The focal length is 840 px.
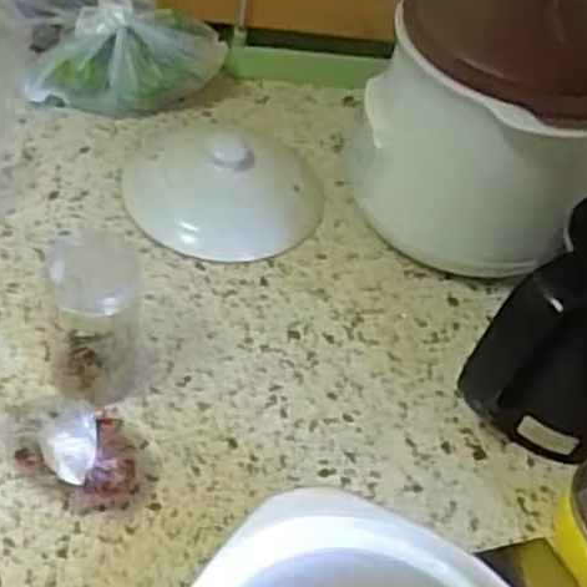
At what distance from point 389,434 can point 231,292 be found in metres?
0.176

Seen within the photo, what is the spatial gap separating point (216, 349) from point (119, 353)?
0.091 m

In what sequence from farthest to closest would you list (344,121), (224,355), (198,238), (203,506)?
(344,121) → (198,238) → (224,355) → (203,506)

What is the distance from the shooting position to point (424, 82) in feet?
2.122

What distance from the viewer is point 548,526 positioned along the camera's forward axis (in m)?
0.616

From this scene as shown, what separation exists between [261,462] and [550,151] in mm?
306

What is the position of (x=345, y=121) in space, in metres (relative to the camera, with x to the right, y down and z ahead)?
(0.053, -0.180, 0.892)

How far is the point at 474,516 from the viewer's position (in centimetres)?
60.9

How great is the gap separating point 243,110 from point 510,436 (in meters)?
0.430

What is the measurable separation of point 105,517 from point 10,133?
43.2cm

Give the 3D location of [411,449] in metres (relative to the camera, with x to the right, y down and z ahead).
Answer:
(0.086, 0.116, 0.637)

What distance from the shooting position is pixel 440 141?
2.194ft

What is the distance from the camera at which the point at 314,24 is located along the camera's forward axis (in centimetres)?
90.4

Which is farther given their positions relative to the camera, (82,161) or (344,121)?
(344,121)

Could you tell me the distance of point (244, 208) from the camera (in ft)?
2.453

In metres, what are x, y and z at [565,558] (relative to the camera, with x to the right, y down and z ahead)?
(0.179, 0.177, 0.584)

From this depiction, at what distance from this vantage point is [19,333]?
646 millimetres

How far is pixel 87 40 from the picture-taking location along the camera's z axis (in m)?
0.788

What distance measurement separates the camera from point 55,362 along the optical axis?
62.2cm

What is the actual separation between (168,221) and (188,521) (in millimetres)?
280

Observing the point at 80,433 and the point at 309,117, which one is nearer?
the point at 80,433

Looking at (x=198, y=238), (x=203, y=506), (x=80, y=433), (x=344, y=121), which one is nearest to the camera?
(x=80, y=433)
